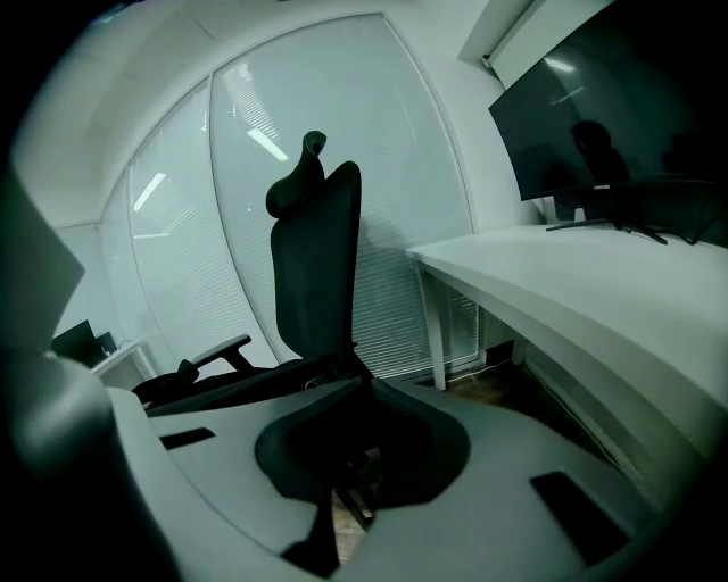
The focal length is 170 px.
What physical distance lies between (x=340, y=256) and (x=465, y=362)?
1.001m

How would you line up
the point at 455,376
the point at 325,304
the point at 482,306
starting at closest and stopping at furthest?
the point at 482,306, the point at 325,304, the point at 455,376

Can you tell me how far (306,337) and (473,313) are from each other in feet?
2.761

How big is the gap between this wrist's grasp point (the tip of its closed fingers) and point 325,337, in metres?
0.338

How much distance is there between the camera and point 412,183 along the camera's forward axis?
0.669 meters

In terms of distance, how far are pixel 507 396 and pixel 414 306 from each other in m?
0.692

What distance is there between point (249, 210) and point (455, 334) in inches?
49.43

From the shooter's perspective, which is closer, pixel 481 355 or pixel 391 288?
pixel 391 288

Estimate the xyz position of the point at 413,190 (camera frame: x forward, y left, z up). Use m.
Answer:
(0.677, -0.204, 0.442)

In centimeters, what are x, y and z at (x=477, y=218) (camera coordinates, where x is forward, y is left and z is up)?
(68.7, -51.2, 33.7)

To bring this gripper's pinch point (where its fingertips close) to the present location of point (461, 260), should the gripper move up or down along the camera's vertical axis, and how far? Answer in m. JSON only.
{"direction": "up", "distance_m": 0.106}

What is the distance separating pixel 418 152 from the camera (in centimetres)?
63.0

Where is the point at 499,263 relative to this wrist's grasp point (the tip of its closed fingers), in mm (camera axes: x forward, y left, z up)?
(101, -195, 93)

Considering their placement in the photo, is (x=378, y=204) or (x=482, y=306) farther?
(x=378, y=204)

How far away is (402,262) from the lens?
76.4cm

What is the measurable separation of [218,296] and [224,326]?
7.82 inches

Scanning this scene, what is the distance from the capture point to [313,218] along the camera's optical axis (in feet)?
1.441

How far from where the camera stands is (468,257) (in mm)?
285

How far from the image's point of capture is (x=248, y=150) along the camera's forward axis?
614 mm

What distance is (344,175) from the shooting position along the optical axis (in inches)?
12.67

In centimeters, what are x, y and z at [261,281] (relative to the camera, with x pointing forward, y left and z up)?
(79.8, 53.8, 5.1)

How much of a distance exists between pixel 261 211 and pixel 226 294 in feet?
1.643

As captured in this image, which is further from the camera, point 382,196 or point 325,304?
point 382,196

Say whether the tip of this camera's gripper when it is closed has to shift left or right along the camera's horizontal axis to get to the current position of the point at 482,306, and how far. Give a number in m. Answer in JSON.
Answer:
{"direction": "right", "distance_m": 0.185}

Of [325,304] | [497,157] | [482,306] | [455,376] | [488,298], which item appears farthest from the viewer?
[455,376]

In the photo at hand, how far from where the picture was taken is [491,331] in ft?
2.794

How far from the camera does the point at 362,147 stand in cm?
62.7
